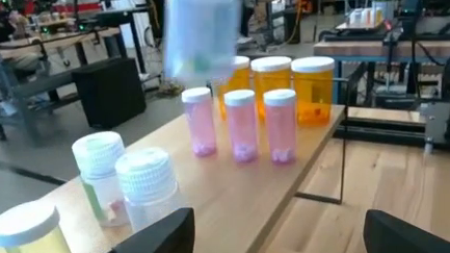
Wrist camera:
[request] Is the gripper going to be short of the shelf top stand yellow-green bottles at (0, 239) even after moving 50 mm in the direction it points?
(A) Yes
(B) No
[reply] B
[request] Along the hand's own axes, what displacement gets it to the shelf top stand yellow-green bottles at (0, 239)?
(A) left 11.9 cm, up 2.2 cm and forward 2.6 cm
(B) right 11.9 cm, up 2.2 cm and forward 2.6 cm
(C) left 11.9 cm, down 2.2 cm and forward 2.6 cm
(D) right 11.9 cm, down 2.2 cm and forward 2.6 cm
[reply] C
